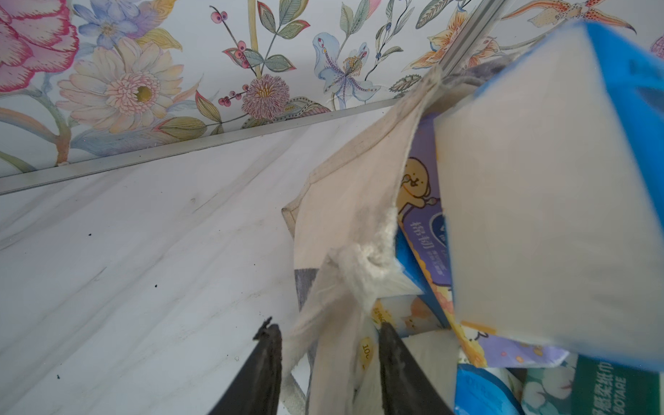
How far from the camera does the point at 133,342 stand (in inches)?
10.23

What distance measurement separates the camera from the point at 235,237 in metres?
0.338

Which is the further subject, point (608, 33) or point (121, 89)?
point (121, 89)

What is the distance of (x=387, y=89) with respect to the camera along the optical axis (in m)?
0.590

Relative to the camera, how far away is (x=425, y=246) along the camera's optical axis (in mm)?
144

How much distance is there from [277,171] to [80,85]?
0.245m

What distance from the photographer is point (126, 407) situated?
0.786 feet

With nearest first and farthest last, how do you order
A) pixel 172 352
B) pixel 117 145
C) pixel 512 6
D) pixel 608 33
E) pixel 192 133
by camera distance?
pixel 608 33 < pixel 172 352 < pixel 117 145 < pixel 192 133 < pixel 512 6

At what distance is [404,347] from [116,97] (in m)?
0.396

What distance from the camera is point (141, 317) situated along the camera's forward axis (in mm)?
270

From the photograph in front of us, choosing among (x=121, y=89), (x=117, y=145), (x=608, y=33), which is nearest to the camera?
(x=608, y=33)

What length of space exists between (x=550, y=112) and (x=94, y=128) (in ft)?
1.458

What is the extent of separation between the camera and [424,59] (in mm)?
568

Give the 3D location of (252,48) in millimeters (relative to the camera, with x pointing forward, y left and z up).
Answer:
(337, 112, 212)

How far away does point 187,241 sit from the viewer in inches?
12.44

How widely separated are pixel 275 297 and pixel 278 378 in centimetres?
24.5

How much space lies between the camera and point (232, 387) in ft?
0.219

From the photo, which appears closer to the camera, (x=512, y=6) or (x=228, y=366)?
(x=228, y=366)

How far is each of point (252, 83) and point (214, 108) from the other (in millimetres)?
71

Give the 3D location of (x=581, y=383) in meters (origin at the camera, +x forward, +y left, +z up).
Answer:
(0.134, -0.135, -0.089)

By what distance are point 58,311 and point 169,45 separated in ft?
0.964

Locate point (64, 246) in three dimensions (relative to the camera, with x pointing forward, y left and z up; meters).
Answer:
(0.275, 0.302, -0.041)

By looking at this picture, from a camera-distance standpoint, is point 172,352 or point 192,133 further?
point 192,133
